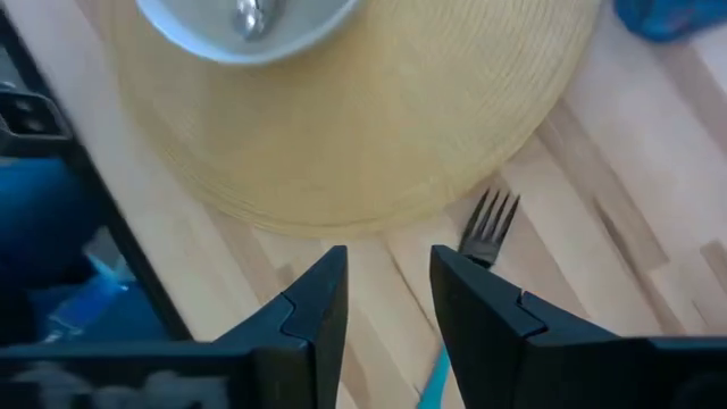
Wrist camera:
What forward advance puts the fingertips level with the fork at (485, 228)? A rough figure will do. about 13cm
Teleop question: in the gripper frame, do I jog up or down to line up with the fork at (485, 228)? down
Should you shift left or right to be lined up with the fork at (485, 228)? right
